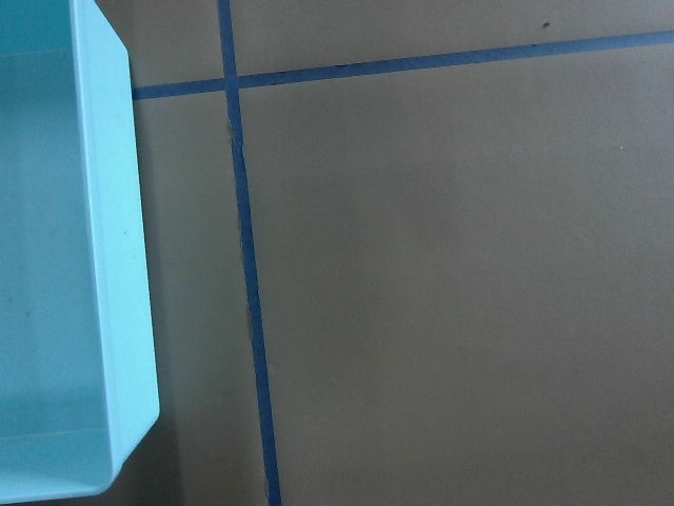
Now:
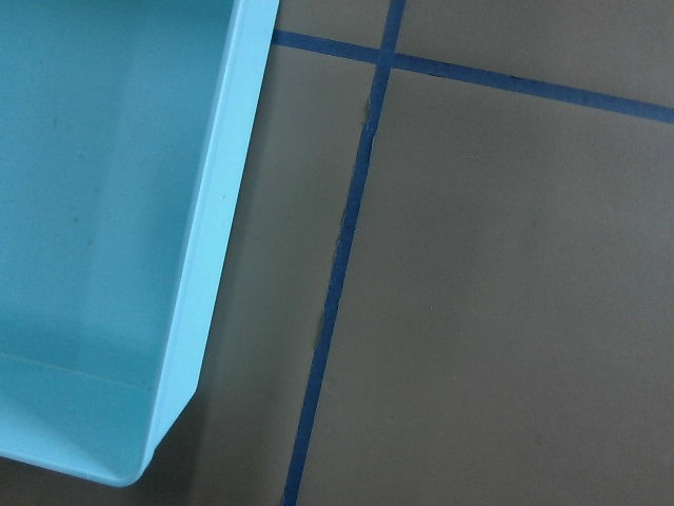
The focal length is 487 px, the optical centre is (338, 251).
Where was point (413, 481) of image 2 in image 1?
[371, 424]
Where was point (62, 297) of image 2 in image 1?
[17, 371]
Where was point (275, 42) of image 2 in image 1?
[136, 98]
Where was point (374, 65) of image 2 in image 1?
[224, 92]
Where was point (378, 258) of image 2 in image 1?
[279, 246]
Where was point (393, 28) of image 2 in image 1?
[229, 58]
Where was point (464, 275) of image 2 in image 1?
[354, 236]
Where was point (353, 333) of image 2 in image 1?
[279, 316]
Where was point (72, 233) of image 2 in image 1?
[9, 312]
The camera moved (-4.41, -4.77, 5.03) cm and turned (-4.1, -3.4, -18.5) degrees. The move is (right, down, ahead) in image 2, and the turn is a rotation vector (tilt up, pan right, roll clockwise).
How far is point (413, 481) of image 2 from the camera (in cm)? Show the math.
Same point in image 1: (371, 424)
Lens distortion: small
Corrected for the turn = (371, 424) rotated by (4.1, 3.4, 18.5) degrees = (349, 393)
Parallax in y = 393 - 481 = -88 px
Pixels from centre = 393 - 251 = 142 px
Depth = (focal length · move down - pixels from centre · move ahead) / parallax = (487 · (-4.77) - 142 · 5.03) / (-88) = (-2322.99 - 714.26) / (-88) = -3037.25 / (-88) = 34.5 cm
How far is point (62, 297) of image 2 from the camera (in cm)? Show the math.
Same point in image 1: (17, 371)
Lens distortion: small
Corrected for the turn = (17, 371) rotated by (4.1, 3.4, 18.5) degrees = (44, 233)
Parallax in y = 233 - 297 = -64 px
Pixels from centre = 233 - 251 = -18 px
Depth = (focal length · move down - pixels from centre · move ahead) / parallax = (487 · (-4.77) - (-18) · 5.03) / (-64) = (-2322.99 - (-90.54)) / (-64) = -2232.45 / (-64) = 34.9 cm
